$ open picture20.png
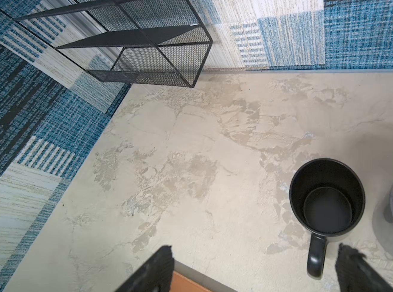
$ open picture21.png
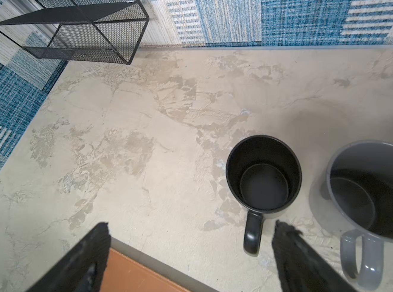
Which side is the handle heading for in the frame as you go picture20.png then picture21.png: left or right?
left

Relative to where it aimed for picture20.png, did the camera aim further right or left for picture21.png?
right

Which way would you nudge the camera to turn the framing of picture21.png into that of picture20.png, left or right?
left

